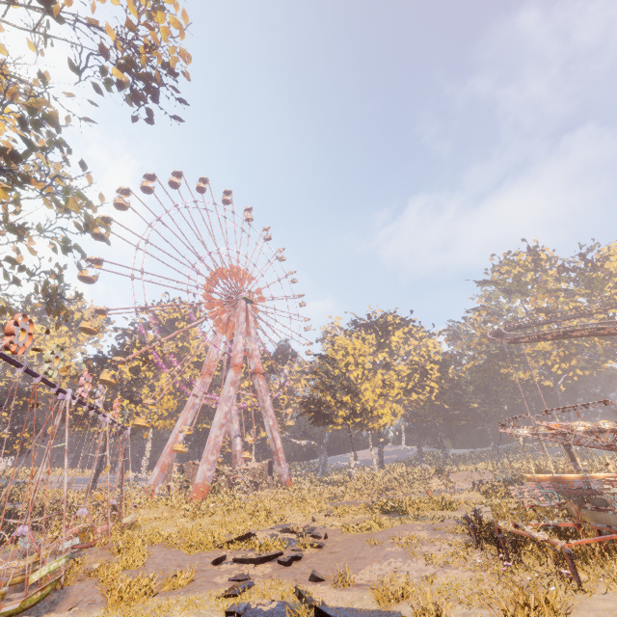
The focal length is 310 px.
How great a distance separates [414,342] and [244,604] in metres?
77.9

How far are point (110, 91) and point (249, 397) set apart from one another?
58.9 meters

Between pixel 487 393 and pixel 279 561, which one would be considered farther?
pixel 487 393

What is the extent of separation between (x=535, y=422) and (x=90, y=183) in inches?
993

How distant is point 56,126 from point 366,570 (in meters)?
22.0

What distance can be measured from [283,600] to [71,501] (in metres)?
30.6

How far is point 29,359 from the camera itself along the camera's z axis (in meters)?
58.6

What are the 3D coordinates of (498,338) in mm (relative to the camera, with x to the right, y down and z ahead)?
(25980, 4144, 42094)

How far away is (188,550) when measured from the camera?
1336 centimetres

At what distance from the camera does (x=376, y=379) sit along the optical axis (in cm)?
4650

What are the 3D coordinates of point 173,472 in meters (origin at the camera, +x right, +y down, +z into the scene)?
(-15.11, 18.33, 34.41)

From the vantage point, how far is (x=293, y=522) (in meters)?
19.5

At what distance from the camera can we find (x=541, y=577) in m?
7.54

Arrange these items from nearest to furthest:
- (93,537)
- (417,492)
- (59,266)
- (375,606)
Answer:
(375,606), (93,537), (59,266), (417,492)

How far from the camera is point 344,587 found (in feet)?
28.3

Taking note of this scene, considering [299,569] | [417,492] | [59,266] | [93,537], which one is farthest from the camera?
[417,492]

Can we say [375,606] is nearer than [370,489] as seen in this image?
Yes

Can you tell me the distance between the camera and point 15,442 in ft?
116

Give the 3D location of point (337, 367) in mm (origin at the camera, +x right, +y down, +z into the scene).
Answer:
(4075, 8216, 42750)

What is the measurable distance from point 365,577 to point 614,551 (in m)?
7.36

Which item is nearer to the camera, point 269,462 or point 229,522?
point 229,522

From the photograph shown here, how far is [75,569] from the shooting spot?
11891mm

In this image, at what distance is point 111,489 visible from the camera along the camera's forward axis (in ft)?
143
